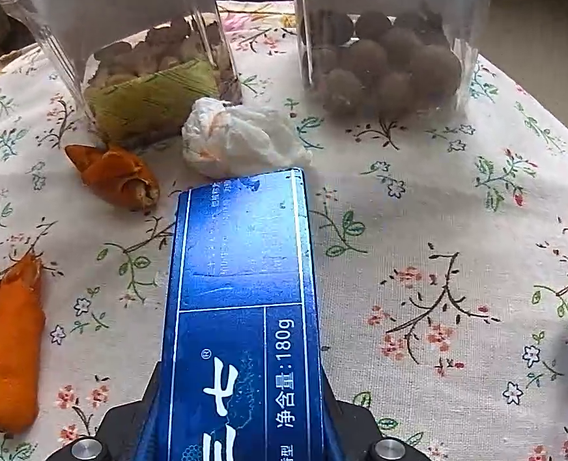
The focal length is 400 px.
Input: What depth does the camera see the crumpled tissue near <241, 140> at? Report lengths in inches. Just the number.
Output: 6.3
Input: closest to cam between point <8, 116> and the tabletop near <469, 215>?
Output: tabletop near <469, 215>
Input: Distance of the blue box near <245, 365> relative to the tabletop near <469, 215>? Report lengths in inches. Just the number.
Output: 5.2
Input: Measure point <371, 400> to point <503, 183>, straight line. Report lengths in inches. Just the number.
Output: 4.9
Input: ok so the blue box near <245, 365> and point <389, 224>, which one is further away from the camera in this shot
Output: point <389, 224>
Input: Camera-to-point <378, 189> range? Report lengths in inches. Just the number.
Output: 7.2
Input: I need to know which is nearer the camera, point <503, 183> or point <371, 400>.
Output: point <371, 400>
